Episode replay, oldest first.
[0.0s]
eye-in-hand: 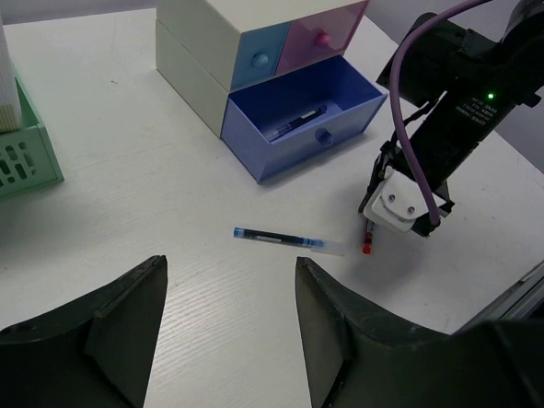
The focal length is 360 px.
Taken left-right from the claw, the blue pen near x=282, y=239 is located 2.1 in right.
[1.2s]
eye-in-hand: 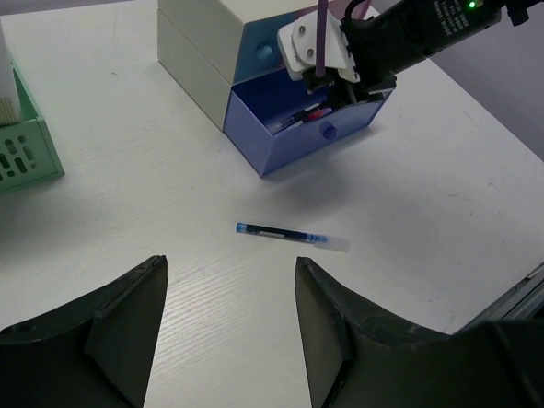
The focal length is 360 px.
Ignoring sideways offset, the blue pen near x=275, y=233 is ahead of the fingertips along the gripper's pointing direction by 7.4 in.
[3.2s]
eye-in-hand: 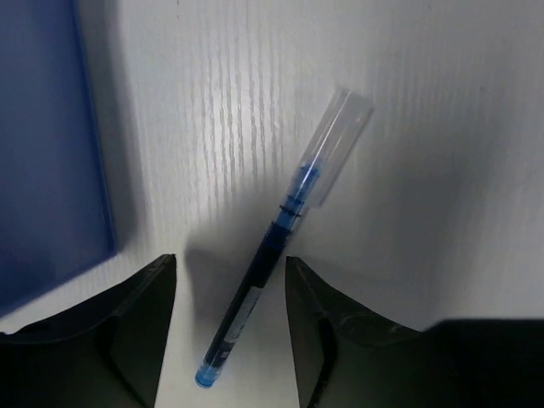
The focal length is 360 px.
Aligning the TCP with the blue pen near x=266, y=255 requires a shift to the right.
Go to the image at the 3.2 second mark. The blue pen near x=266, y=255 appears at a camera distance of 6.1 in.
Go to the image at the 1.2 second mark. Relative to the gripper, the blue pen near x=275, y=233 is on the right.
